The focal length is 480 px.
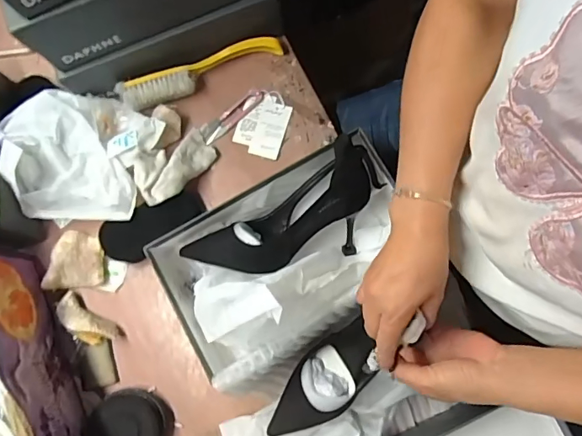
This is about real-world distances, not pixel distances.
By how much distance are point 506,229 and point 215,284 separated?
34.1cm

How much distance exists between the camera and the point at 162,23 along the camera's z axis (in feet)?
1.966

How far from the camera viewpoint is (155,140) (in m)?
0.651

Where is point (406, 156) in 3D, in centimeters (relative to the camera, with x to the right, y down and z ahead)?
(10.5, -5.5, 42.7)

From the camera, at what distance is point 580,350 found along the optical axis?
1.329 ft

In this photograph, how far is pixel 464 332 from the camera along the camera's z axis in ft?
1.538

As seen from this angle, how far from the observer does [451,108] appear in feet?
1.313

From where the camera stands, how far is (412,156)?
0.418 m

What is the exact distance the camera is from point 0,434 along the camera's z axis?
50.2 cm

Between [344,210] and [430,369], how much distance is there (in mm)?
213

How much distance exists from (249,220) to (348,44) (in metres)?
0.701

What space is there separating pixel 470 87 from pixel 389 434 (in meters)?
0.423

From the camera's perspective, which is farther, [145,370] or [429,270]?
[145,370]

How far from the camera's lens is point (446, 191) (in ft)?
1.350

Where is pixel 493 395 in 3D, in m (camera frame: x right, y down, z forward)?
(0.182, 0.160, 0.418)

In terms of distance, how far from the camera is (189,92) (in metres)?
0.670

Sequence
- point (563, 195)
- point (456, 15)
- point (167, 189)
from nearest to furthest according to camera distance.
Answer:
point (563, 195) → point (456, 15) → point (167, 189)

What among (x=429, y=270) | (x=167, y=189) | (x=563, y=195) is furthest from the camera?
(x=167, y=189)

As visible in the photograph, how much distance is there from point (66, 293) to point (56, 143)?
7.66 inches

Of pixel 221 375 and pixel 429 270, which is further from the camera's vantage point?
pixel 221 375

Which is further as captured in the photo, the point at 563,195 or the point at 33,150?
the point at 33,150

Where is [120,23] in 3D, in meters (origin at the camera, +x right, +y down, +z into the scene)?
(-0.198, -0.228, 0.572)

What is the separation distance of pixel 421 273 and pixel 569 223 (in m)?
0.142
